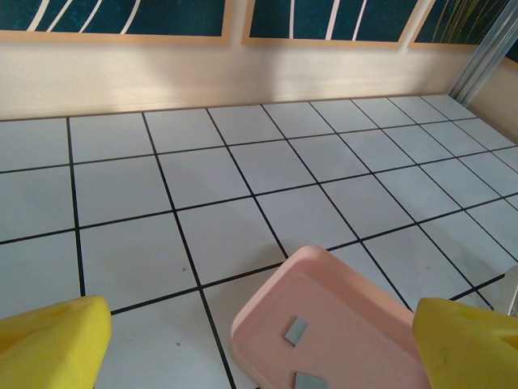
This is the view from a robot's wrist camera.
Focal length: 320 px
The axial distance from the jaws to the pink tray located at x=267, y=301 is 6 inches.
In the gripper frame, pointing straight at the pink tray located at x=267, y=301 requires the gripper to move down.
